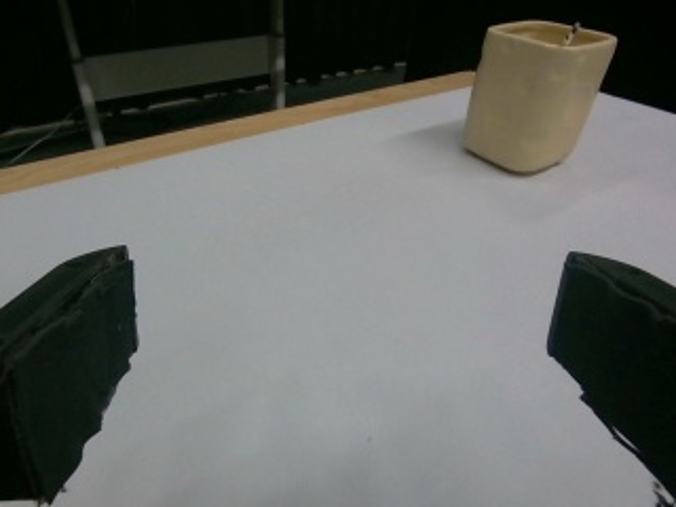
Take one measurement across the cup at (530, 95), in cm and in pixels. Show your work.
Physical size ≈ 9.9 cm
Opposite edges: (474, 81), (589, 110)
Apparent size = √((589 - 474)² + (110 - 81)²) = 119 px
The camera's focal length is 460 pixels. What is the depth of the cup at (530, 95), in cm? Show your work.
Depth = focal length · physical size / apparent size = 460 · 9.9 / 119 = 38.3 cm
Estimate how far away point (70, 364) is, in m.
0.066
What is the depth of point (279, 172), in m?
0.410
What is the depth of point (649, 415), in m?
0.071
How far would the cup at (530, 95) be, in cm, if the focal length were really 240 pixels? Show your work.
Depth = focal length · physical size / apparent size = 240 · 9.9 / 119 = 20.0 cm
